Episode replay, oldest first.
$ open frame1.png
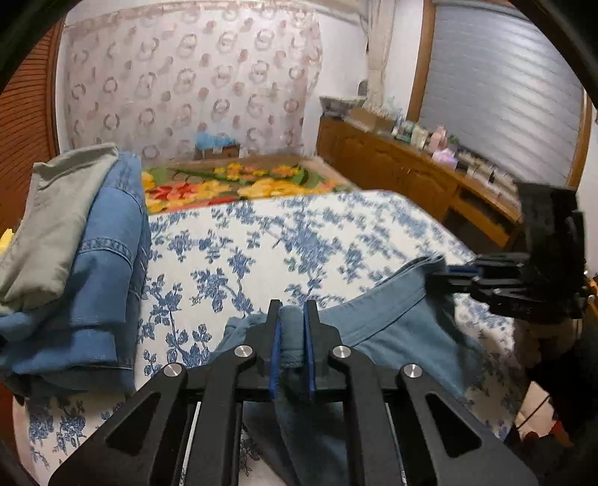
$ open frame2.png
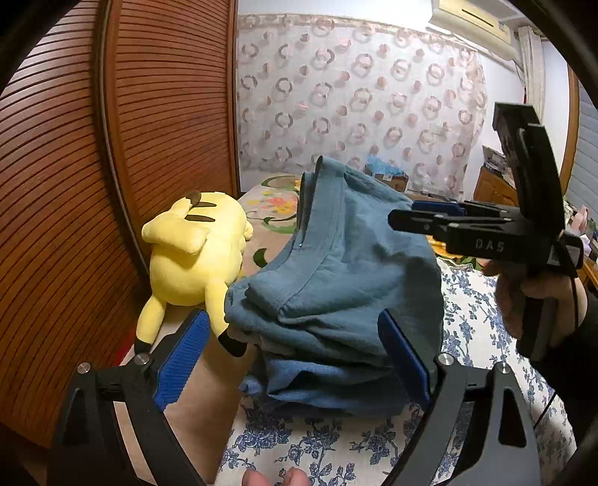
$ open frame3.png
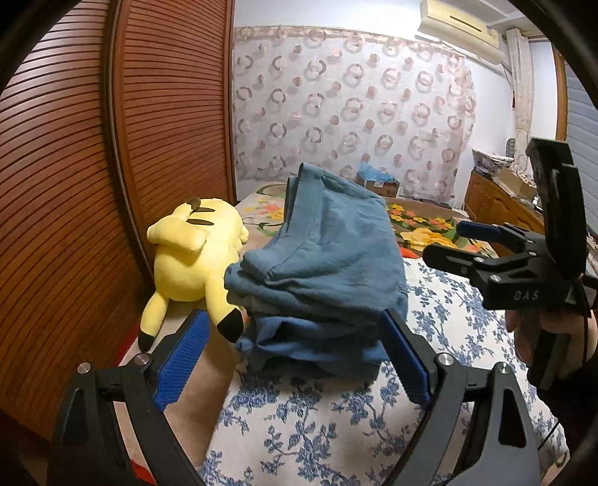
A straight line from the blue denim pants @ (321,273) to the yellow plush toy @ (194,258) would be 417 millimeters long.
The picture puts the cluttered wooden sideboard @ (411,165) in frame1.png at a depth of 1420 millimeters.
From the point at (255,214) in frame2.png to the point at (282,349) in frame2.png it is 848 millimeters.
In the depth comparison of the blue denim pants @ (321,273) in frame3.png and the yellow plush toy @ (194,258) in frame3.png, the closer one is the blue denim pants.
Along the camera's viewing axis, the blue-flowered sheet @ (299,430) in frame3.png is 197 millimeters out.
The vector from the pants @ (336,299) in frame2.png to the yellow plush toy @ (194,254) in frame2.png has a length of 410 millimeters.
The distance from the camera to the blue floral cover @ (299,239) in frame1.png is 331 millimeters.
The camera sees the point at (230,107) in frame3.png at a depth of 1108 millimeters.
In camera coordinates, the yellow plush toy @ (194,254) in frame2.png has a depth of 490 millimeters.
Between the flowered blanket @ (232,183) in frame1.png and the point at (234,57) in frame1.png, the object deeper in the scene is the point at (234,57) in frame1.png.
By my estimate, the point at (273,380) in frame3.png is 249 millimeters from the camera.
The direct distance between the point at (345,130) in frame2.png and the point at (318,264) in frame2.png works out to 2025 millimeters.
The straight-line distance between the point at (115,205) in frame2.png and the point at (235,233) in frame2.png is 376 millimeters.
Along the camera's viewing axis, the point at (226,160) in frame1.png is 1343 millimeters out.
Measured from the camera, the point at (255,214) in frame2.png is 966 millimeters away.
